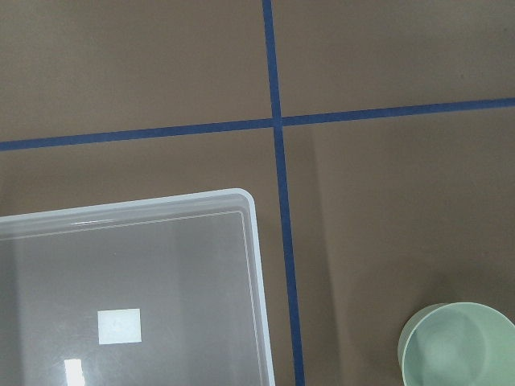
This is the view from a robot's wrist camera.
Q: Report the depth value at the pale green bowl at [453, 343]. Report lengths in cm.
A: Roughly 39.4 centimetres
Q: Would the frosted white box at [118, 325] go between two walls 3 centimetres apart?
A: No
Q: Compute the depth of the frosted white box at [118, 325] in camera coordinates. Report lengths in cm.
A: Roughly 40.1 centimetres
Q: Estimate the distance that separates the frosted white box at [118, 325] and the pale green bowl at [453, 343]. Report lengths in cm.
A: Roughly 35.7 centimetres
